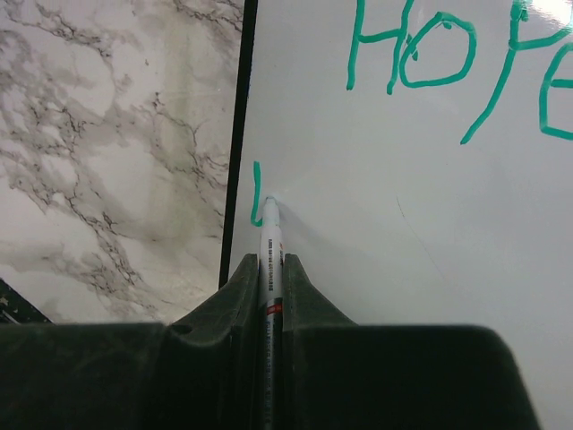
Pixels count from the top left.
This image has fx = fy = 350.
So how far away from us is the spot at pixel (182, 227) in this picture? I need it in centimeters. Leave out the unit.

30.3

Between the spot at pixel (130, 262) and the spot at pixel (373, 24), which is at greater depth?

spot at pixel (130, 262)

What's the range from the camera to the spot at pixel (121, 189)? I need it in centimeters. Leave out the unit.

31.2

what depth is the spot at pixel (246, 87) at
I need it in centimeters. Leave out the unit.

16.1

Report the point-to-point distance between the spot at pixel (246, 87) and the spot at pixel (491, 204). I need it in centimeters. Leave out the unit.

12.6

